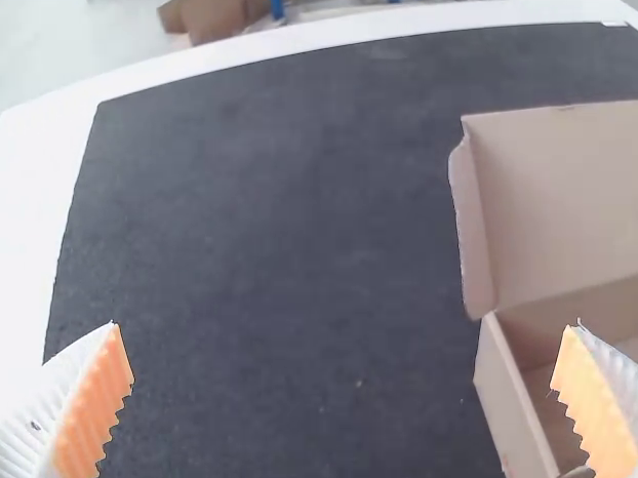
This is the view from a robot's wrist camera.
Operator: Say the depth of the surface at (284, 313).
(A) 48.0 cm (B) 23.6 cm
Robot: A
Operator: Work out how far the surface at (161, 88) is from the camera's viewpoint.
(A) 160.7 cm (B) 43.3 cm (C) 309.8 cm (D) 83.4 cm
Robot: D
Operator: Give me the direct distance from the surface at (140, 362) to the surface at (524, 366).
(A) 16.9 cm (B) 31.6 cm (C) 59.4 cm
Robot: B
